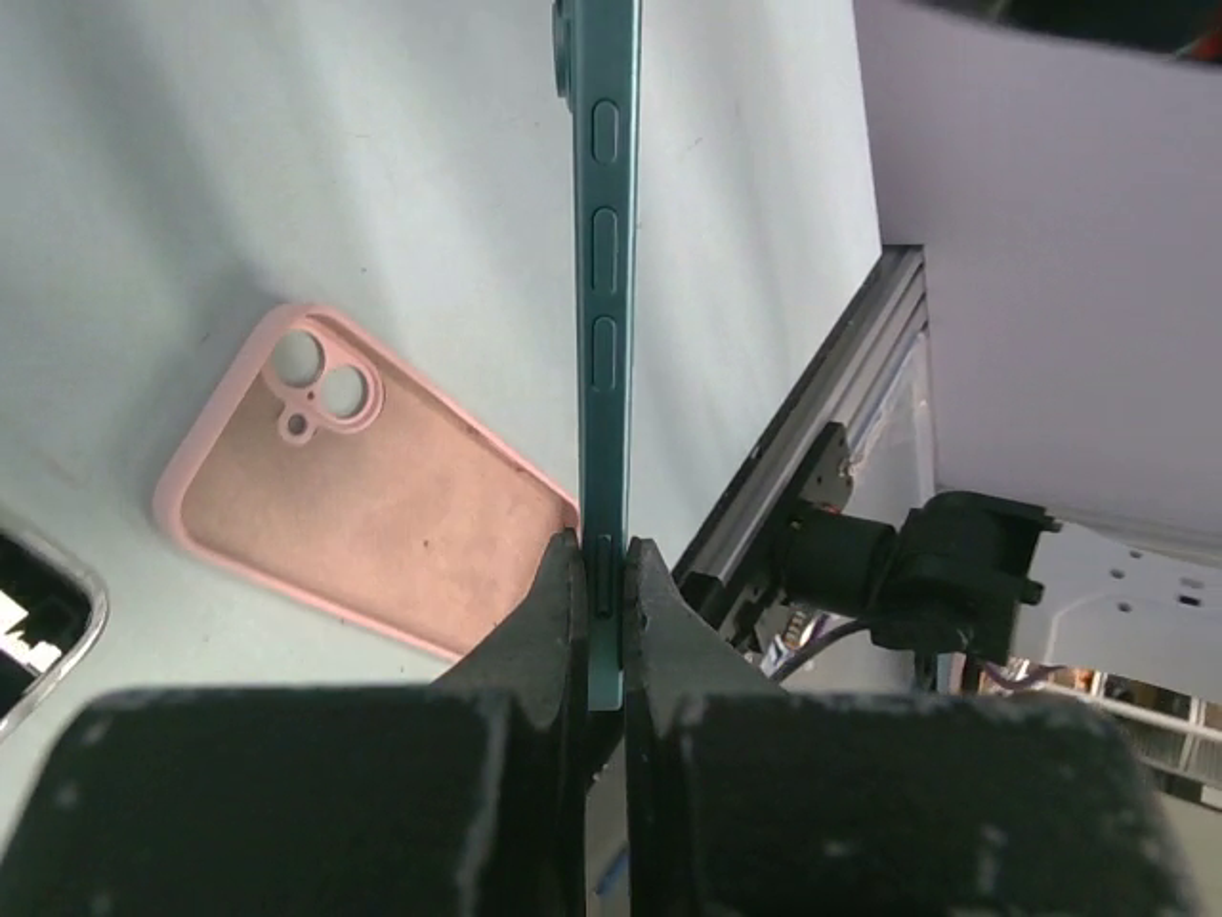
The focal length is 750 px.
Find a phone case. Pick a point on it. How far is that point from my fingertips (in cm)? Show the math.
Where the fingertips would meet: at (608, 553), depth ≈ 14.9 cm
Phone case: at (363, 505), depth ≈ 23.5 cm
Ahead = object depth - fingertip depth = 23.5 - 14.9 = 8.6 cm
Right of the fingertips ≈ -7.8 cm
Down from the fingertips ≈ -0.5 cm
Distance = sqrt(ahead^2 + right^2 + down^2) = sqrt(8.6^2 + (-7.8)^2 + (-0.5)^2) = 11.6 cm
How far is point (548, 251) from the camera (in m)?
0.286
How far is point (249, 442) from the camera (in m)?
0.203
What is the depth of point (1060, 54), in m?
0.491
